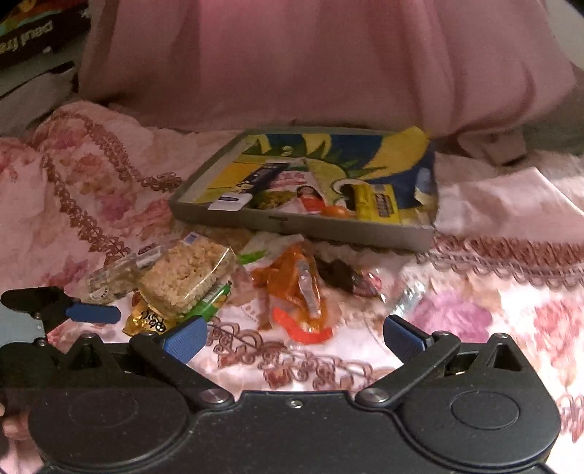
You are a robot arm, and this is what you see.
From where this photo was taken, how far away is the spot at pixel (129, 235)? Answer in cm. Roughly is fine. 37 centimeters
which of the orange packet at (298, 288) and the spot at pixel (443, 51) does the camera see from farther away the spot at pixel (443, 51)
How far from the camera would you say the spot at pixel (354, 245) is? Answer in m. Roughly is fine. 0.30 meters
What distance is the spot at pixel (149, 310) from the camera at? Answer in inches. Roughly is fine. 10 inches
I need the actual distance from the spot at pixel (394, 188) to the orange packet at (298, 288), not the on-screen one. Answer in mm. 202 millimeters
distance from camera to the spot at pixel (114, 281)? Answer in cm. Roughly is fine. 27 centimeters
